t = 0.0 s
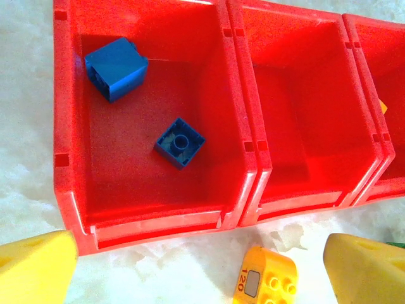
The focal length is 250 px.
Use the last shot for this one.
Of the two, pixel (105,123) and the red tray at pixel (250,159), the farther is pixel (105,123).
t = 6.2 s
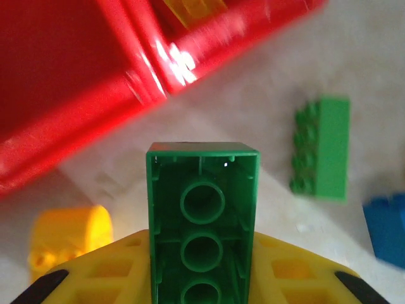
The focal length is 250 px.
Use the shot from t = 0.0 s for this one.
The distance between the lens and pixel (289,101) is 286 mm.
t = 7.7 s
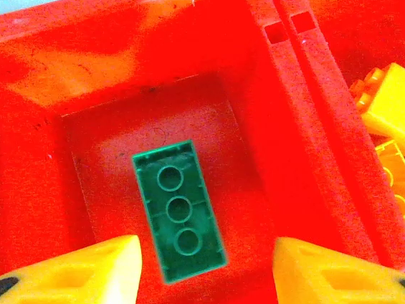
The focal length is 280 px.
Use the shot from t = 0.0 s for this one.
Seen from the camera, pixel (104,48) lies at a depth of 199 mm.
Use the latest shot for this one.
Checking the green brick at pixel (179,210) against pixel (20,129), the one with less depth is pixel (20,129).
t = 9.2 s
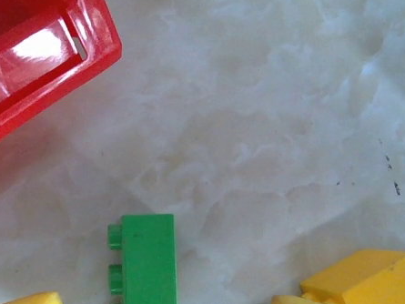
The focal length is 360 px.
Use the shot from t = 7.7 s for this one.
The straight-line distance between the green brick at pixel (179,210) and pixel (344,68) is 134 mm.
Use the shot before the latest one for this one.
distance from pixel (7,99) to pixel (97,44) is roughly 44 mm
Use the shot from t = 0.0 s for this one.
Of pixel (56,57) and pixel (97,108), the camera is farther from pixel (97,108).
